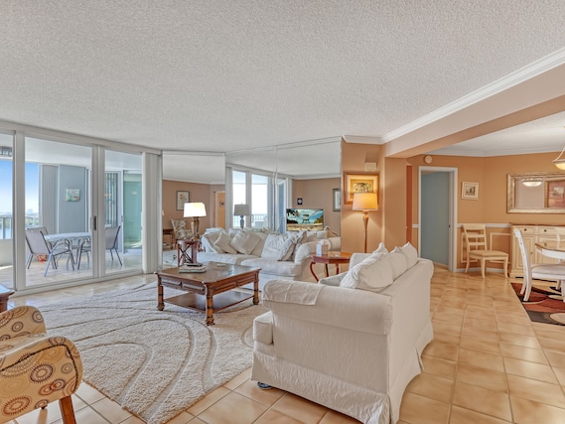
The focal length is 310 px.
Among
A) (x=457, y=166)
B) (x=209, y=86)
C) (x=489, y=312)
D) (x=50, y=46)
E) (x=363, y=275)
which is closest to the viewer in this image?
(x=363, y=275)

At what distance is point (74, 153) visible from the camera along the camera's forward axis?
203 inches

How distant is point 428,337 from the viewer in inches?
108

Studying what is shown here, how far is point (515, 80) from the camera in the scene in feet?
8.80

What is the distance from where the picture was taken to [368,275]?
185cm

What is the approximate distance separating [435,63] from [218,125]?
284 centimetres

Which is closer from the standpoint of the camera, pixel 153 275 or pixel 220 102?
pixel 220 102

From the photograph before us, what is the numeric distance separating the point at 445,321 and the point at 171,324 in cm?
294

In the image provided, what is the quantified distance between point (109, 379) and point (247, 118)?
3.13 meters

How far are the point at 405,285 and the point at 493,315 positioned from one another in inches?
92.6

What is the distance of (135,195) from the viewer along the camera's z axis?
587cm

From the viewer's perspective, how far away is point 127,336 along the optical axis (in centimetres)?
288

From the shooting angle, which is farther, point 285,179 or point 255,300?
point 285,179

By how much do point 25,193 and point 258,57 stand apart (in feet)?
13.6

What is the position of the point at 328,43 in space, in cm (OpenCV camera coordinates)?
(32, -120, 219)

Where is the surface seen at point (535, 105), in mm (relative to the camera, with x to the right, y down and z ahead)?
(2107, -884, 2576)

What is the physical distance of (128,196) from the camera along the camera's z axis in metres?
5.80

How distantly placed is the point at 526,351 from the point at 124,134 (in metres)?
5.64

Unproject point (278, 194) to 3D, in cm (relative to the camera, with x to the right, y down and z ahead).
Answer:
(-8, -33, 572)

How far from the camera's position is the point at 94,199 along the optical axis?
5.14m

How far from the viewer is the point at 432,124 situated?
153 inches

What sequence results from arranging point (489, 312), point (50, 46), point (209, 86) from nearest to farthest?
point (50, 46) < point (209, 86) < point (489, 312)

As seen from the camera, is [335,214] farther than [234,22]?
Yes
